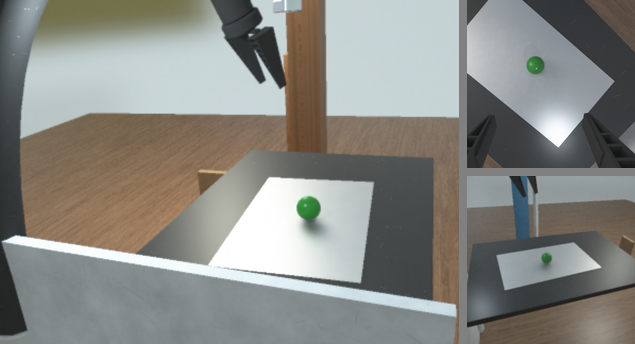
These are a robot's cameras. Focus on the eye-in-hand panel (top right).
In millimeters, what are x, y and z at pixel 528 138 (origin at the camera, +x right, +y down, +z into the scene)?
(-78, 183, 466)

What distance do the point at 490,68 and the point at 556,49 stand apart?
0.734ft

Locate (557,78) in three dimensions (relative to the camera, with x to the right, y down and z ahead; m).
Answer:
(0.022, -0.018, 0.465)

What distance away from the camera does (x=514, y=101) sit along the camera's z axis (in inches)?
17.87

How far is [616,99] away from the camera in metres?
0.491

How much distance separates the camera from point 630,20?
1.401 m

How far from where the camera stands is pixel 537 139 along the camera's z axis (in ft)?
1.541

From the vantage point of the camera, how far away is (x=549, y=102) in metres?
0.466

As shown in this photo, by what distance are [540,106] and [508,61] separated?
18.3cm

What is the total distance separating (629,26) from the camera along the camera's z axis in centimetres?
140.3

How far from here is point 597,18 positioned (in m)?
0.471

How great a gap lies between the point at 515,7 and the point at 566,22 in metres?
0.171

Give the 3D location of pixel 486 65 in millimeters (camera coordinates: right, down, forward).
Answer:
(-211, -61, 440)

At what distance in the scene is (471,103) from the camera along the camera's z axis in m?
0.442

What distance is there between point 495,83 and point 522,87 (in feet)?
0.299

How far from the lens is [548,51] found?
0.458 metres
